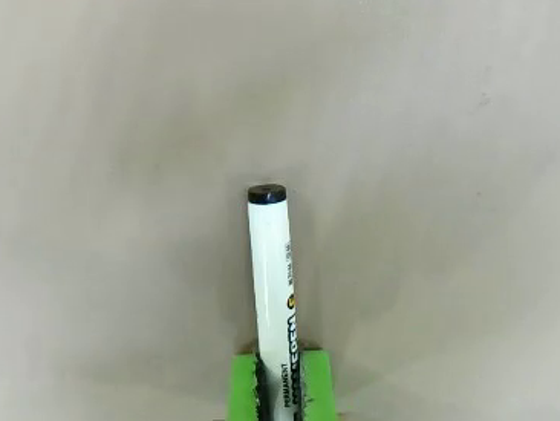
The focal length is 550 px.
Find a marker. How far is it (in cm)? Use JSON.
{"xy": [280, 354], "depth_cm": 14.2}
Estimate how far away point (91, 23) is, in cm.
13.1
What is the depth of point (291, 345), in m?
0.143
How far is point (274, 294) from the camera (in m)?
0.139
